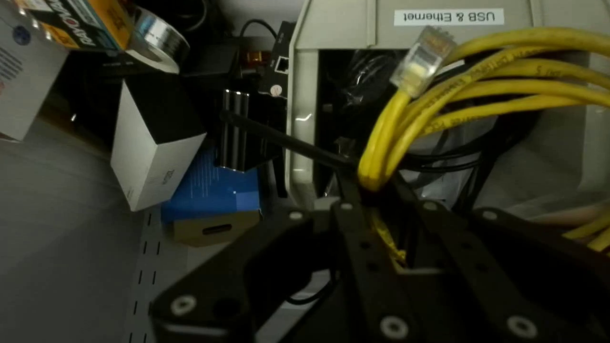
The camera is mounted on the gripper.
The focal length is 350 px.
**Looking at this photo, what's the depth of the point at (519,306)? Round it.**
7 cm

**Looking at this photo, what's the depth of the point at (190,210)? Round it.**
41 cm

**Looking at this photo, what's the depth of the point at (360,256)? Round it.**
9 cm

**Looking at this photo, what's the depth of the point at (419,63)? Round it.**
13 cm

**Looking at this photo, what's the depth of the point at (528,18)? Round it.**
21 cm

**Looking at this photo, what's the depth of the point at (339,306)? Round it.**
8 cm

